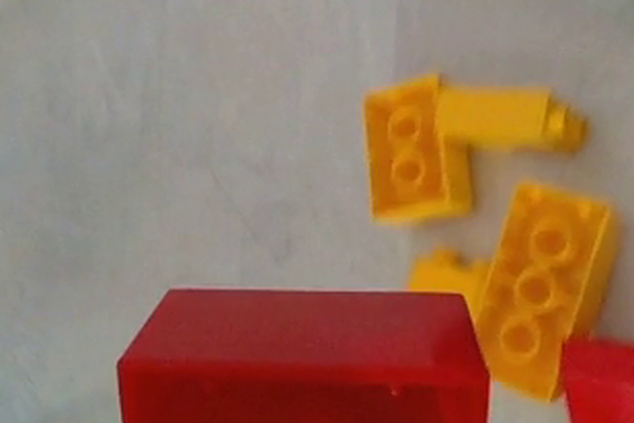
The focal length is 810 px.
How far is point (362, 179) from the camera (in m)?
0.324
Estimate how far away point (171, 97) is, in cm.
40.0
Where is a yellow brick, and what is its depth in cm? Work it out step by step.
Pixel: (557, 251)
Edge pixels: (514, 386), (574, 196)
Span in pixels = √((574 − 514)² + (386 − 196)²) = 199 px
Physical span ≈ 6.2 cm
Distance = focal length × physical span ÷ span in pixels = 810 × 6.2 ÷ 199 = 25.2 cm
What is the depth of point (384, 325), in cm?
8.1
